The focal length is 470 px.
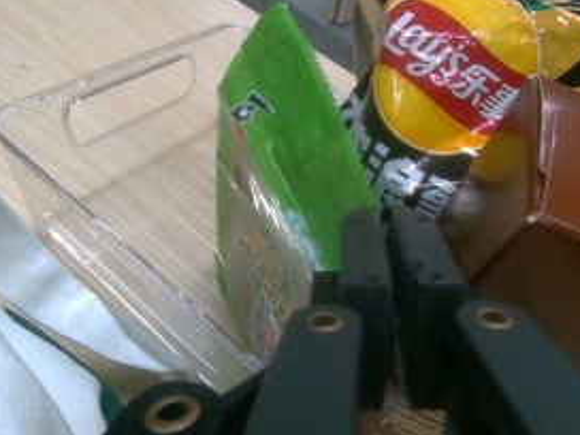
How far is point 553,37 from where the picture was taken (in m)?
0.142

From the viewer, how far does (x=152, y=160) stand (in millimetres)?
316

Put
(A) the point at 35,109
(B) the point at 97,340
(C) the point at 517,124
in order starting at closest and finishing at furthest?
(C) the point at 517,124, (B) the point at 97,340, (A) the point at 35,109

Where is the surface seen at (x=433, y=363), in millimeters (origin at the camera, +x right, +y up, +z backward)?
(23, -24, -73)

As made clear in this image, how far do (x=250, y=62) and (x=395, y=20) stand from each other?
0.051 meters

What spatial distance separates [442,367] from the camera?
73 millimetres

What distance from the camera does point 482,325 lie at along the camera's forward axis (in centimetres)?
6.2

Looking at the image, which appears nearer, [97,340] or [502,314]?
[502,314]

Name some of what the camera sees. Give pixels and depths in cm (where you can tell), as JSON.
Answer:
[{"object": "green packet", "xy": [278, 188], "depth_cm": 13.5}, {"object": "clear bin", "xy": [92, 129]}]

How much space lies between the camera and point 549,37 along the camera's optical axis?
142 mm

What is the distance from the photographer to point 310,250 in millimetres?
111

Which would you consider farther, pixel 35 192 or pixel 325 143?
pixel 35 192

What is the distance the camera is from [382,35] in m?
0.155

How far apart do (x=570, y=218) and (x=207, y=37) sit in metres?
0.257

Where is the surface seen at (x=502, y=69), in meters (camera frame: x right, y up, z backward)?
(0.070, 0.049, -0.147)

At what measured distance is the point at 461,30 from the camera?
14.5cm

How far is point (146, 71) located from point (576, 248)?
244 mm
